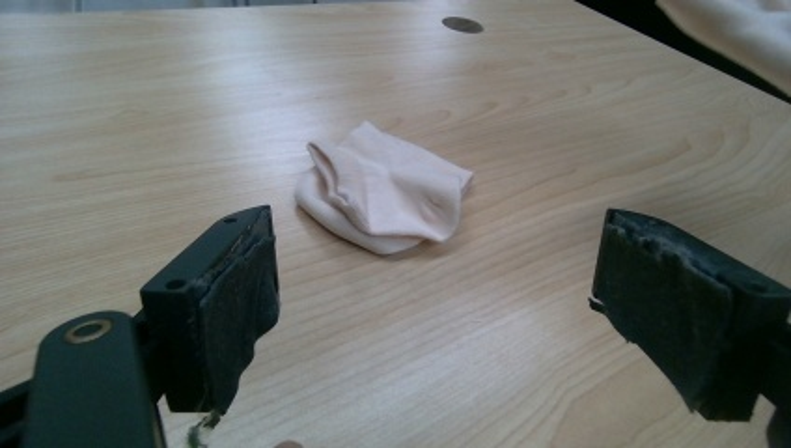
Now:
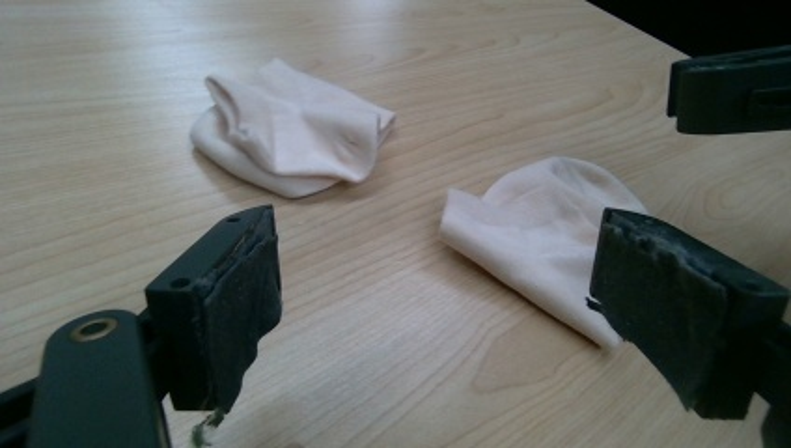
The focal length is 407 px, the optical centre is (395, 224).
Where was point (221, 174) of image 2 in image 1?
[320, 230]
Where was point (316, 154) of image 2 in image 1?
[403, 213]
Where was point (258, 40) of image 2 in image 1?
[346, 100]
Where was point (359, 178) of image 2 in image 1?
[442, 238]
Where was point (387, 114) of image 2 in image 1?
[466, 175]
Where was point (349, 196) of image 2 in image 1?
[433, 253]
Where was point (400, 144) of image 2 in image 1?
[477, 201]
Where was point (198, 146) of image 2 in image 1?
[301, 204]
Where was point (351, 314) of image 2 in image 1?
[438, 368]
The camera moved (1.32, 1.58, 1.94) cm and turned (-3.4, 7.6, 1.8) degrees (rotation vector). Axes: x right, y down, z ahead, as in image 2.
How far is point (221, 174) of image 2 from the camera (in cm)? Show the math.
Match in image 1: (320, 230)
Lens distortion: small
Corrected for the turn = (320, 230) rotated by (3.4, -7.6, -1.8) degrees = (262, 209)
Shift in x = 262 - 221 = 41 px
Pixels from centre = 262 - 395 = -133 px
Depth = (focal length · move right - pixels from centre · move ahead) / shift = (407 · 1.32 - (-133) · 1.94) / 41 = (537.24 - (-258.02)) / 41 = 795.26 / 41 = 19.4 cm
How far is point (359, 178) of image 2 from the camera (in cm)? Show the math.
Match in image 1: (442, 238)
Lens distortion: small
Corrected for the turn = (442, 238) rotated by (3.4, -7.6, -1.8) degrees = (388, 213)
Shift in y = 213 - 178 = 35 px
Pixels from centre = 213 - 224 = -11 px
Depth = (focal length · move down - pixels from centre · move ahead) / shift = (407 · 1.58 - (-11) · 1.94) / 35 = (643.06 - (-21.34)) / 35 = 664.4 / 35 = 19.0 cm
